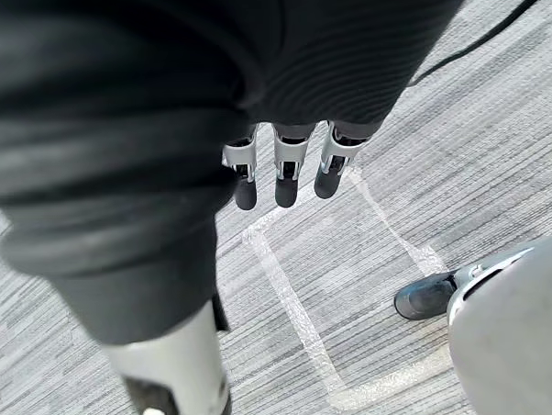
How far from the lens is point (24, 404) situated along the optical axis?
0.820 meters

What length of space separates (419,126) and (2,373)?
58.47 inches

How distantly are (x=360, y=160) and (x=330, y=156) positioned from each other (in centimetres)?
46.5

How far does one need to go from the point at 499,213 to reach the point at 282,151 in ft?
1.688

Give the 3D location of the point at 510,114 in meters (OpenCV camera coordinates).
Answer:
(0.426, -0.169, 0.514)

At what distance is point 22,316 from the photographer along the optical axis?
2.914 ft

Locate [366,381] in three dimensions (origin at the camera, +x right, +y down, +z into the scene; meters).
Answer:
(0.167, 0.324, 0.505)

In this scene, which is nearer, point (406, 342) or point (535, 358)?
point (535, 358)

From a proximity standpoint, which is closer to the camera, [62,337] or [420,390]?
[420,390]

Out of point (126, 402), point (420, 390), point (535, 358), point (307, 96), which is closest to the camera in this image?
point (307, 96)

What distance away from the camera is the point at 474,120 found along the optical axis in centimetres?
53.2

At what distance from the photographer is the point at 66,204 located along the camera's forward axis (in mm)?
45

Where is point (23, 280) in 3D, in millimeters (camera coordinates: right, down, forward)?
(-873, 252, 918)

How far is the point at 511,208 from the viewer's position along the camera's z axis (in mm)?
484

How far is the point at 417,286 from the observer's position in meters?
0.479

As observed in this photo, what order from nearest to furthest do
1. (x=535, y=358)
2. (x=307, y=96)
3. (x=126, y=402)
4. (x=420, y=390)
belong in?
(x=307, y=96)
(x=535, y=358)
(x=420, y=390)
(x=126, y=402)

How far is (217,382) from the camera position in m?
0.073

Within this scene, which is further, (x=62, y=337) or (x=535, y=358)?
(x=62, y=337)

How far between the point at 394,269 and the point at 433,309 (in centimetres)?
9.1

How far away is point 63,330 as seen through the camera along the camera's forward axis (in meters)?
0.787

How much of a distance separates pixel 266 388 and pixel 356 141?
0.607 meters

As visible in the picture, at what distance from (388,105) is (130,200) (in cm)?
8.4

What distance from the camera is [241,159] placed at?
144 millimetres
